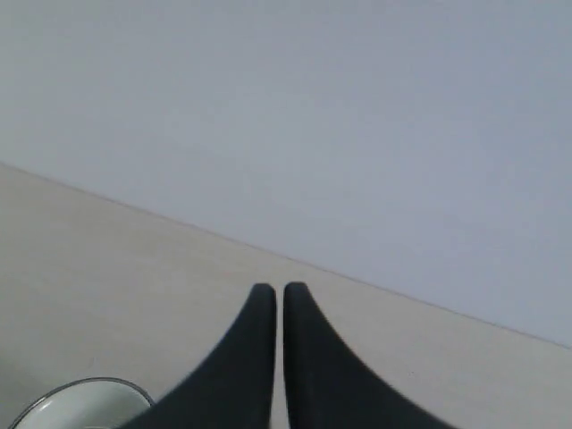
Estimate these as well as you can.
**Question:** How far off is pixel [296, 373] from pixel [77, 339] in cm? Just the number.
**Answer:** 61.0

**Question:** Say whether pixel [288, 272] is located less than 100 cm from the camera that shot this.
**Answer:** Yes.

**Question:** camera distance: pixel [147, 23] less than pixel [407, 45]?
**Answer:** No.

